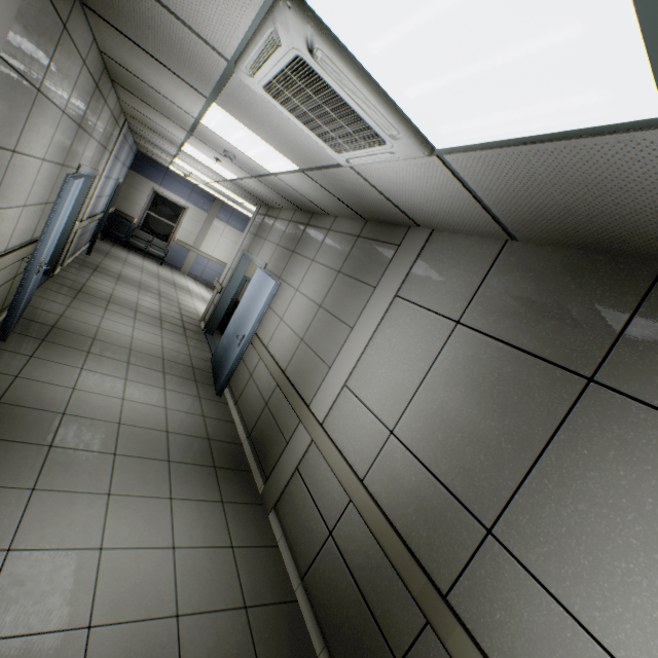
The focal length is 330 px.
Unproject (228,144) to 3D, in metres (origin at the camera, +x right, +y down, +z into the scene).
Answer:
(-1.22, -2.25, 4.02)

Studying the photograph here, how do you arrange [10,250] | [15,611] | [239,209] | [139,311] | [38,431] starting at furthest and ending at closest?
[239,209] > [139,311] > [10,250] > [38,431] > [15,611]

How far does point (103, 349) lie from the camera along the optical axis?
4.79 meters

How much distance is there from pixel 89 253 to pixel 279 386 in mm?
7820

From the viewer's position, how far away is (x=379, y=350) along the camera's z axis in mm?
3049

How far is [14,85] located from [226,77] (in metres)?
1.31

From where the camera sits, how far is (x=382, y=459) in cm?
259

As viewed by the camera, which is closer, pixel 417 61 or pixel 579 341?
pixel 417 61

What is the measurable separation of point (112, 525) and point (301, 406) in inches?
73.0

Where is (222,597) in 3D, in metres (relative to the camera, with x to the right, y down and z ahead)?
(-0.78, 1.98, 2.42)

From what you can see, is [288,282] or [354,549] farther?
[288,282]

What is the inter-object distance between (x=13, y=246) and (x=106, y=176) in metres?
4.84

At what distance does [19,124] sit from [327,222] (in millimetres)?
3313

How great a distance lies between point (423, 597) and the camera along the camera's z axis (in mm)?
1948

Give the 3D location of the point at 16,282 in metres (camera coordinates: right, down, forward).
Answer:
(-3.93, -0.59, 4.15)

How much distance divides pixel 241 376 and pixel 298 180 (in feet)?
10.00

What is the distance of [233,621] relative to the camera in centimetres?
231

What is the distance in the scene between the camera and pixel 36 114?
101 inches

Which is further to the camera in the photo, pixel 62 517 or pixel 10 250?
pixel 10 250

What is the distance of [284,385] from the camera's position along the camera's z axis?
13.3 ft

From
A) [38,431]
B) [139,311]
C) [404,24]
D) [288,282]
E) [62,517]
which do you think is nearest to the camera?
[404,24]

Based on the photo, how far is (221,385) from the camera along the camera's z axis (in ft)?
16.9

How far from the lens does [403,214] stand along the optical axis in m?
3.07
